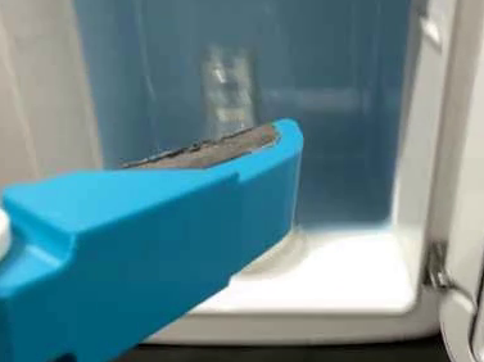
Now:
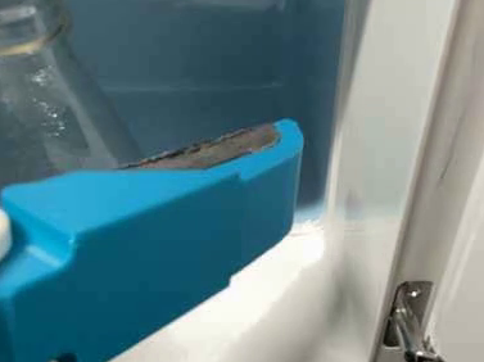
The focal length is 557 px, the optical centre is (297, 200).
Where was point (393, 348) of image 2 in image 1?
[429, 289]
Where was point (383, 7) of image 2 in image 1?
[418, 96]
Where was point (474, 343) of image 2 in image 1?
[467, 264]
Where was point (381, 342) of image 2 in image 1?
[422, 285]
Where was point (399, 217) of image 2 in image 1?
[426, 198]
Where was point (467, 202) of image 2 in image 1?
[458, 185]
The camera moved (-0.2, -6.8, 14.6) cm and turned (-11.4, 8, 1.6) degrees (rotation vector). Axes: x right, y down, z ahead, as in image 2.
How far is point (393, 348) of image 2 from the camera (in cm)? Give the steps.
Match in image 1: (429, 289)
Lens distortion: small
Without the rotation = (429, 289) rotated by (11.4, -8, -1.6) degrees = (349, 174)
Parallax in y = 174 - 348 = -174 px
Pixels from centre = 174 - 200 = -26 px
Depth = (focal length * move down - pixels from centre * move ahead) / parallax = (557 * (-6.8) - (-26) * 14.6) / (-174) = (-3787.6 - (-379.6)) / (-174) = -3408 / (-174) = 19.6 cm
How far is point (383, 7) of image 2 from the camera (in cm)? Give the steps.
Match in image 1: (418, 96)
Lens distortion: small
Without the rotation = (418, 96) rotated by (11.4, -8, -1.6) degrees = (338, -24)
Parallax in x = 338 - 383 = -45 px
Pixels from centre = 338 - 297 = 41 px
Depth = (focal length * move right - pixels from centre * move ahead) / parallax = (557 * (-0.2) - 41 * 14.6) / (-45) = (-111.4 - 598.6) / (-45) = -710 / (-45) = 15.8 cm
